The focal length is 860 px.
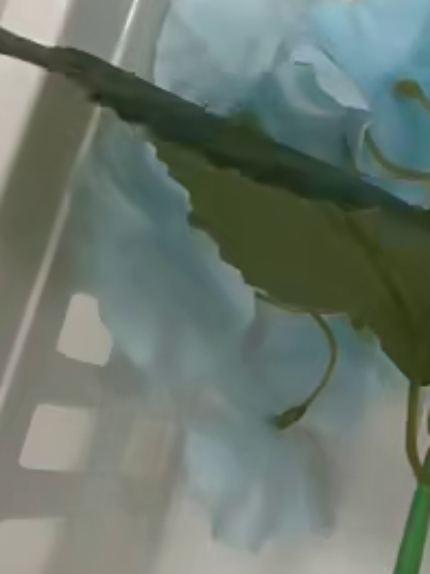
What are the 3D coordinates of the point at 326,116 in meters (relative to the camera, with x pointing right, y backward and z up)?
(0.024, -0.180, 0.036)

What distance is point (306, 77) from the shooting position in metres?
0.181

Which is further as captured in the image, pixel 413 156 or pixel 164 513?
pixel 164 513

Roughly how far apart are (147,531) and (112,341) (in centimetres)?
6.8

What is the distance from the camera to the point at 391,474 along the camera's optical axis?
229 mm

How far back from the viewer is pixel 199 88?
19.0 centimetres

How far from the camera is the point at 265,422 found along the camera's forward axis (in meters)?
0.226

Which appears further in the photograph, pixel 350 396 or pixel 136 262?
pixel 350 396

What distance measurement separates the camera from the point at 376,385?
23.2cm

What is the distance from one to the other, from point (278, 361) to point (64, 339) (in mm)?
61

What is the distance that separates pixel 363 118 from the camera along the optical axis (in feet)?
0.585

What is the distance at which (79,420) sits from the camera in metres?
0.204

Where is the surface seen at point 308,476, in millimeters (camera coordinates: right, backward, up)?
(25, -231, -51)

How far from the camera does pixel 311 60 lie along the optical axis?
0.180m

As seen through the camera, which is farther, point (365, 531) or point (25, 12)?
point (365, 531)

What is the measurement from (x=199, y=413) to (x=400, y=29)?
4.21 inches

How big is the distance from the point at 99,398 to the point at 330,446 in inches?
2.65
